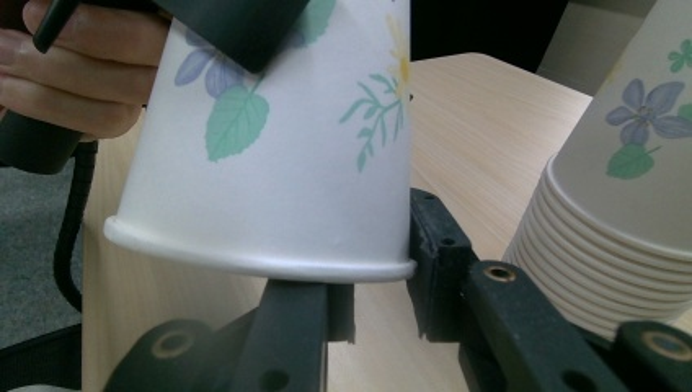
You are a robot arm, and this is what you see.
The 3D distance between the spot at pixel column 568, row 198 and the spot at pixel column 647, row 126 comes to 37 mm.
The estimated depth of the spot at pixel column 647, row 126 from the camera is 111 mm.
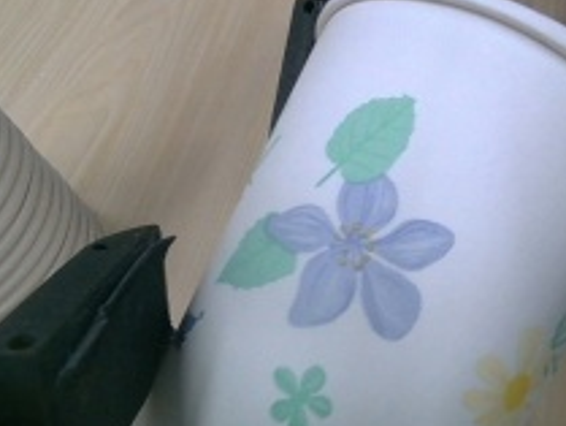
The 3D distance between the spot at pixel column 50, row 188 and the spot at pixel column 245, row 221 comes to 123 mm.
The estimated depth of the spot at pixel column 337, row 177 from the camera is 77 mm.
